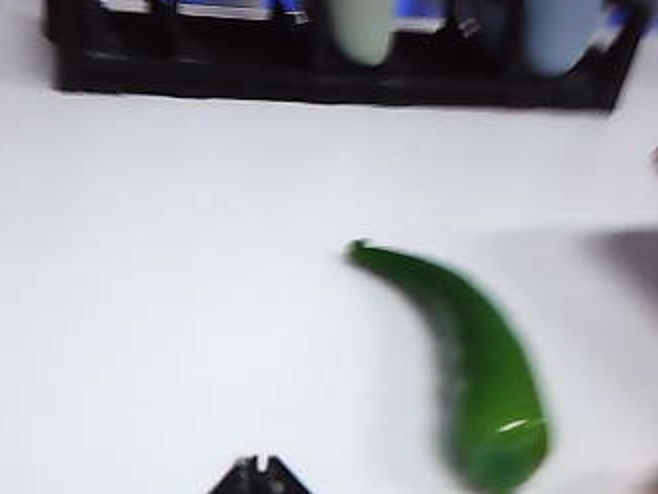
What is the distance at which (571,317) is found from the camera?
0.428m

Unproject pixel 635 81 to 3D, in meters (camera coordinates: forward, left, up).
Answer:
(0.813, -0.260, 0.141)

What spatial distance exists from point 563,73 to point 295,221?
31.0 cm

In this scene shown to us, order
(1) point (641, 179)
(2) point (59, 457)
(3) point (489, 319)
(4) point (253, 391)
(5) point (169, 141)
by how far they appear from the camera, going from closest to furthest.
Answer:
1. (2) point (59, 457)
2. (4) point (253, 391)
3. (3) point (489, 319)
4. (5) point (169, 141)
5. (1) point (641, 179)

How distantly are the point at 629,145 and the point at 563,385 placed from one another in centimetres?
32.9

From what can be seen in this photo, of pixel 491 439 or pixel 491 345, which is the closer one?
pixel 491 439

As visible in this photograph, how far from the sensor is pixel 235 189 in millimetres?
483

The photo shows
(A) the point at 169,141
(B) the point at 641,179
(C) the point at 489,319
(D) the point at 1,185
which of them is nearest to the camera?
(C) the point at 489,319

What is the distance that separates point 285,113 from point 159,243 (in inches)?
8.06

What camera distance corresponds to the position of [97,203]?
44.0 cm

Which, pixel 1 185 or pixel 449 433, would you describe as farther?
pixel 1 185

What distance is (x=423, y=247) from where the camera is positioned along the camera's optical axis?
1.520ft

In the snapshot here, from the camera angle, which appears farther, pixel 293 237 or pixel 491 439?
pixel 293 237

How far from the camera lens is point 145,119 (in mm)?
545

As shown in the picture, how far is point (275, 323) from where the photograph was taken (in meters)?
0.376

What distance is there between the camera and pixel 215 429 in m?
0.309

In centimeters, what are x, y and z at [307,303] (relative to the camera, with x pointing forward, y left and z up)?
(39.6, 1.0, -2.4)

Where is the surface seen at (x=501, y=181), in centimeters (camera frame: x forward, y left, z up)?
(55.8, -10.2, 3.9)

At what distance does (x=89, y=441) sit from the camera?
291 millimetres

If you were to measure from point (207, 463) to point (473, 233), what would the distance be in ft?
0.785

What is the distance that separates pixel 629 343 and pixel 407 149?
0.211 meters

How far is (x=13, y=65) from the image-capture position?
1.922ft

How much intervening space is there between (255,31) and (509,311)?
0.340 metres
